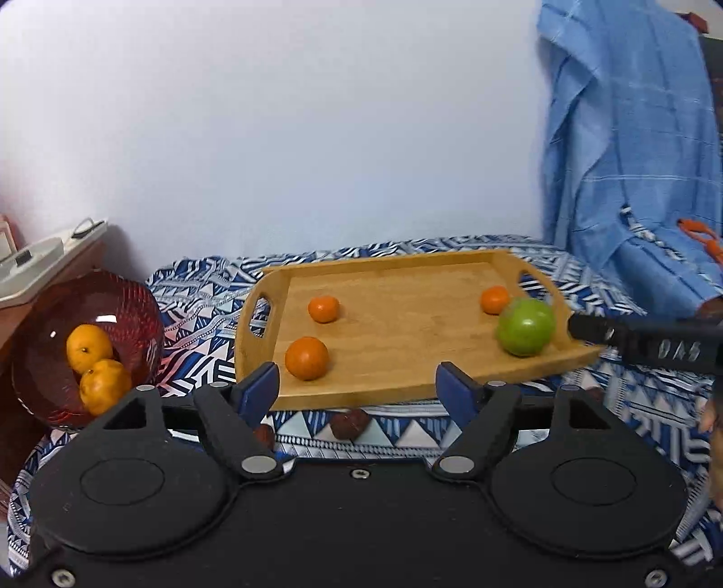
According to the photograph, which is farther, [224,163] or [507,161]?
[507,161]

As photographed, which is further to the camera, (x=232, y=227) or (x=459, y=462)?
(x=232, y=227)

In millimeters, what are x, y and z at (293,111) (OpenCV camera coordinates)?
(-117, -305, 529)

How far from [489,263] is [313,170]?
34.7 cm

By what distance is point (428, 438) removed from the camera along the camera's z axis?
0.813ft

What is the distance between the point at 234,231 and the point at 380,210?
0.939 ft

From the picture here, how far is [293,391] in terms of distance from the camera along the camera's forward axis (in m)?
0.27

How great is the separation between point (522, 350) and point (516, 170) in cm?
50.4

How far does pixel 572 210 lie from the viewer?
59.4 cm

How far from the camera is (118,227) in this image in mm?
563

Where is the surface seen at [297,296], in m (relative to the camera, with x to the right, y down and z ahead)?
(-0.082, 0.014, 0.440)

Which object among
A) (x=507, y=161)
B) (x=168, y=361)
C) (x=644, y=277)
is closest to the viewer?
(x=168, y=361)

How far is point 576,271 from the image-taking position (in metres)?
0.50

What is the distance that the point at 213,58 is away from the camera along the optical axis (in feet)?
1.48

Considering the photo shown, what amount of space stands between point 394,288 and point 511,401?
0.35 m

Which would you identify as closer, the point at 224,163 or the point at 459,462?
the point at 459,462

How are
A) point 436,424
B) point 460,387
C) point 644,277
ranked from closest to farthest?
point 460,387
point 436,424
point 644,277

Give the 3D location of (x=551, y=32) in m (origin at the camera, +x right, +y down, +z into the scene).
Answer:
(0.370, -0.486, 0.431)

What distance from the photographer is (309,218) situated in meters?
0.63

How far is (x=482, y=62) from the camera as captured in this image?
51.9 centimetres

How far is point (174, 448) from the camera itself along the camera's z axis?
59 mm

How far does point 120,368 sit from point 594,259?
79.9 centimetres

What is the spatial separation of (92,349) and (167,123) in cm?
41.9
